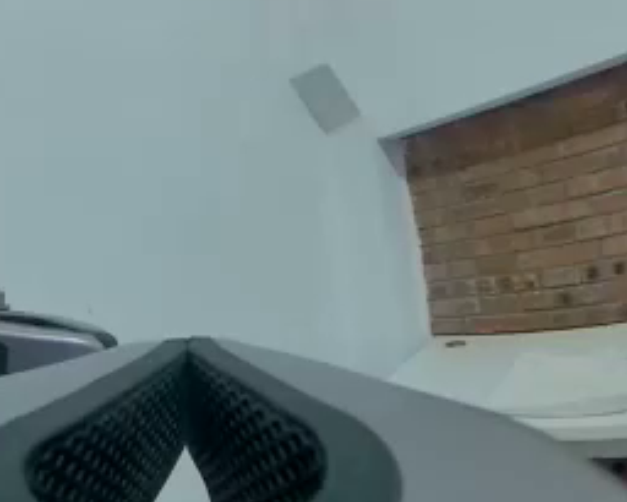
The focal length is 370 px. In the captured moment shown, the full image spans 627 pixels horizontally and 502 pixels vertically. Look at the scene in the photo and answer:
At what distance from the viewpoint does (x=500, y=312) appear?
1.196 m

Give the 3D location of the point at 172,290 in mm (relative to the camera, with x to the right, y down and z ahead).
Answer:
(-281, 88, 727)

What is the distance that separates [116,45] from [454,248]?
1.170 m

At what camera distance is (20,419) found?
59mm

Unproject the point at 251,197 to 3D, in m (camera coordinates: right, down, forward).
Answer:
(-0.157, -0.136, 0.940)

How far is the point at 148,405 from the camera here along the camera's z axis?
3.66 inches

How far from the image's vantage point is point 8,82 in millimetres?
449

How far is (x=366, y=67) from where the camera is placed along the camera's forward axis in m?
1.207

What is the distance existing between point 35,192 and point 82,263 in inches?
6.02

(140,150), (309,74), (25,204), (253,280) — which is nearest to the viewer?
(25,204)

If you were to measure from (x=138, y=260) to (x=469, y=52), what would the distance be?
107.6 centimetres

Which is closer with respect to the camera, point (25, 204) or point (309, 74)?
point (25, 204)

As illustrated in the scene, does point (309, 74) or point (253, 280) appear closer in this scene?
point (253, 280)

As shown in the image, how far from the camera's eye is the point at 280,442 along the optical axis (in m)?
0.084

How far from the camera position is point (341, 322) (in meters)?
1.196

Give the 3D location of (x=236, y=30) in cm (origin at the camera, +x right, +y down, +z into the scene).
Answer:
(-20.2, -65.7, 96.3)

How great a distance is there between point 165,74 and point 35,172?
402 mm

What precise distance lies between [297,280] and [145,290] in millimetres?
470

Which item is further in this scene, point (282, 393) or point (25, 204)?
point (25, 204)

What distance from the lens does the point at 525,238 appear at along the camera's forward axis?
1.143 meters

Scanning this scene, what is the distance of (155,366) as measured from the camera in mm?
98

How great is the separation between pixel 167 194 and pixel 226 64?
0.448 m

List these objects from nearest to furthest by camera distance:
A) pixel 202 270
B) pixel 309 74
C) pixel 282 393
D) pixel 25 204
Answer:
pixel 282 393, pixel 25 204, pixel 202 270, pixel 309 74
